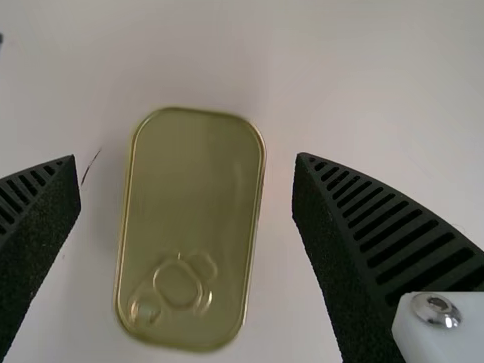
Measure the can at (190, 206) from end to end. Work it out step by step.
Real span ≈ 12.7 cm
Edges: (174, 347), (202, 110)
Span in pixels = sqrt((202 - 174)^2 + (347 - 110)^2) = 239 px
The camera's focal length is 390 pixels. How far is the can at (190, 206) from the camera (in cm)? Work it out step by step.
Depth = focal length * real span / span in pixels = 390 * 12.7 / 239 = 20.7 cm
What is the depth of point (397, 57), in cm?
19.8
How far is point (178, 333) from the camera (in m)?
0.206
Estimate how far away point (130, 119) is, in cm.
20.7
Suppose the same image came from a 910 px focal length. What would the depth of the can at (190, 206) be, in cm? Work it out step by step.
Depth = focal length * real span / span in pixels = 910 * 12.7 / 239 = 48.4 cm
